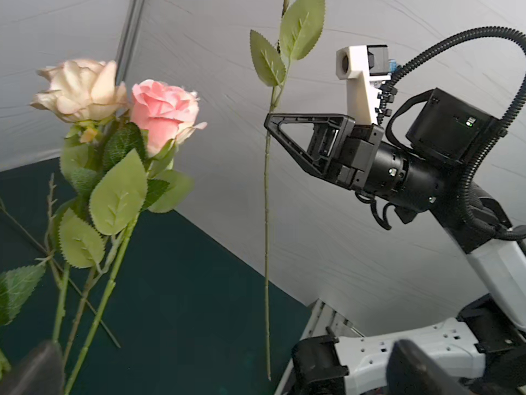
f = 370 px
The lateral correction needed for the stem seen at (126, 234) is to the left.
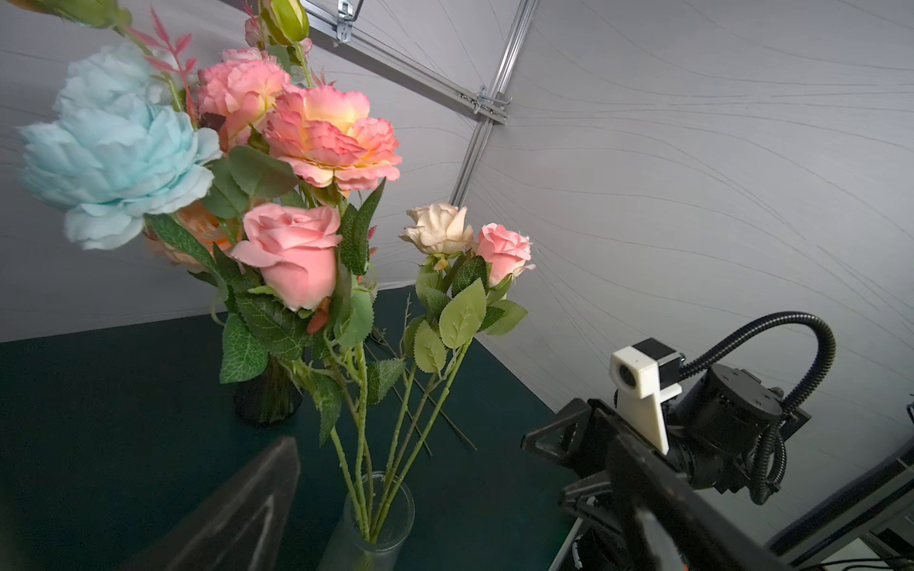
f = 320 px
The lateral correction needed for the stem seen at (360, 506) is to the left.
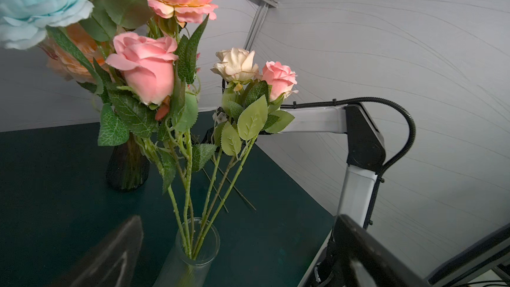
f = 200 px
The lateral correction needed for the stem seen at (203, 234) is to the left.
